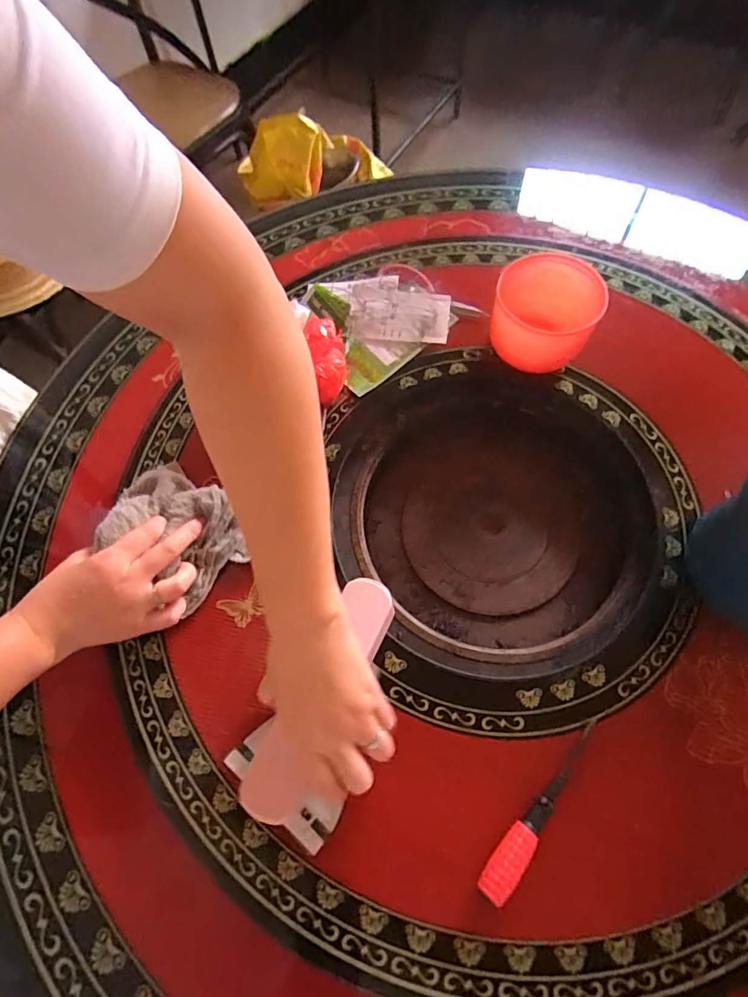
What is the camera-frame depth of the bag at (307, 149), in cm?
124.2
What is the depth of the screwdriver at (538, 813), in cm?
37.5
